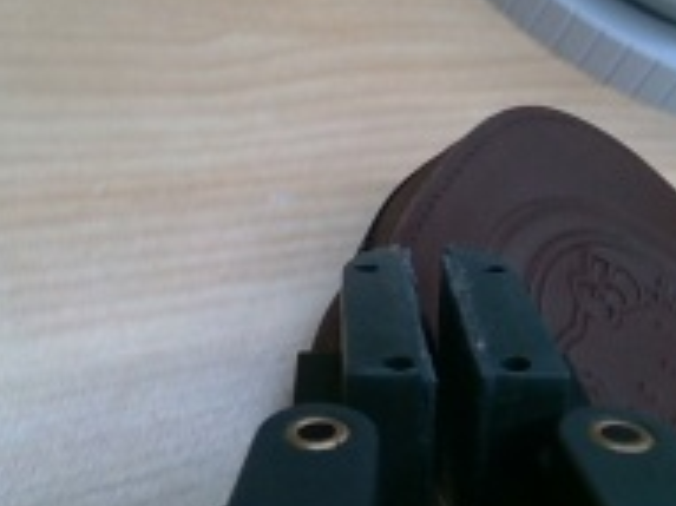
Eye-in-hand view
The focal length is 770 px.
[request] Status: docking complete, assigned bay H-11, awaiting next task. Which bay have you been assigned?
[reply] I have been assigned bay H-11.
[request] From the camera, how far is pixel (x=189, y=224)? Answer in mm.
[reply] 158 millimetres.
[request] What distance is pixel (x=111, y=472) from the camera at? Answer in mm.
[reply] 121 millimetres.
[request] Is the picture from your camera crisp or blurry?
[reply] It is rather blurry, with soft edges and little fine detail.
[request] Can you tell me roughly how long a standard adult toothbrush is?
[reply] A standard adult toothbrush is roughly 19 centimetres long.
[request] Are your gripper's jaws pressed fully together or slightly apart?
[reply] Slightly apart
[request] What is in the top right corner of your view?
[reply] Part of a grey, ridged, curved rim
